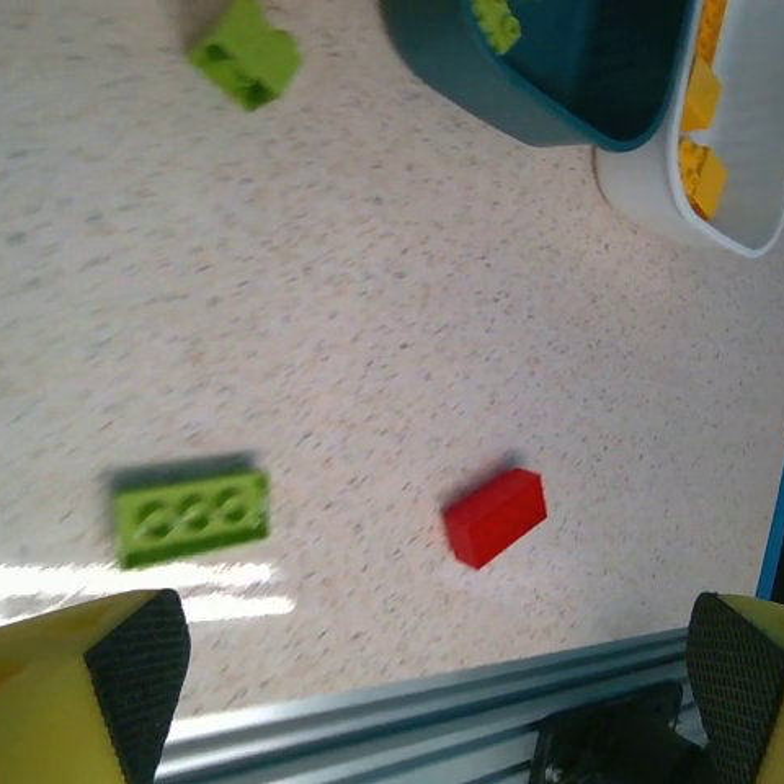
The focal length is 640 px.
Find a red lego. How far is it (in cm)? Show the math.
Position in the image: (502, 510)
Edges: (451, 545), (542, 488)
Size in pixels = √((542 − 451)² + (545 − 488)²) = 107 px
True size ≈ 6.6 cm
Distance = focal length × true size ÷ size in pixels = 640 × 6.6 ÷ 107 = 39.5 cm
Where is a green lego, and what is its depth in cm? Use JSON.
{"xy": [252, 57], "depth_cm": 23.2}
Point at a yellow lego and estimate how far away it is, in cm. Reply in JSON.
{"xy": [706, 89], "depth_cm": 42.2}
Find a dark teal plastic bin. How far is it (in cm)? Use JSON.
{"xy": [585, 77], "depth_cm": 37.7}
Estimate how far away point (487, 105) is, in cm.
31.2
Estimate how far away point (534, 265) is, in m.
0.39
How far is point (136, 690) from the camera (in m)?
0.08
